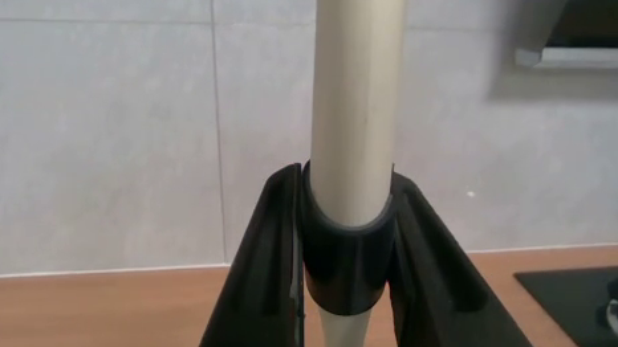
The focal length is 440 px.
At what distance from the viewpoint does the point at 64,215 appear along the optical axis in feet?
2.189

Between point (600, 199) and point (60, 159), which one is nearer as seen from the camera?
point (60, 159)

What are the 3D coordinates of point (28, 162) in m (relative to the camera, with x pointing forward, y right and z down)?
(0.619, -0.402, -0.016)

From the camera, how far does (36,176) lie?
2.070 feet

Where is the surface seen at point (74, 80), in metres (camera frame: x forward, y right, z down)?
(0.577, -0.309, -0.123)

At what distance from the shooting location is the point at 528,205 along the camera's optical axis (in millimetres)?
814

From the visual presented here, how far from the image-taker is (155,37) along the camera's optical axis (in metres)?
0.569

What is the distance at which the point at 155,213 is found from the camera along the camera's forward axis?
69.1cm

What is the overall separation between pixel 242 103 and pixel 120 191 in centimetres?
23.4

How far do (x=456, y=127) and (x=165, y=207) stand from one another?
1.592ft

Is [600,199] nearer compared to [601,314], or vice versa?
[601,314]

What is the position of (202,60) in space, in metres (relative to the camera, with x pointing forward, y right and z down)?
(0.592, -0.143, -0.151)

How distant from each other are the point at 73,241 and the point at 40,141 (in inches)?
6.97

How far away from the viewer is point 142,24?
56.0cm

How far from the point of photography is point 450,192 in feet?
2.512

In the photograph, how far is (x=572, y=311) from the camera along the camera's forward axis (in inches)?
26.57

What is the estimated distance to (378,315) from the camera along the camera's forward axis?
0.580 metres

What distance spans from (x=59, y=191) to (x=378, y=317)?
50.5 cm

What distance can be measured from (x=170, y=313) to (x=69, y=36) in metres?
0.388

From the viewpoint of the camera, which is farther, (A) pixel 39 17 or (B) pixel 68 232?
(B) pixel 68 232

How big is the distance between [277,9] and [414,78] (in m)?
0.221
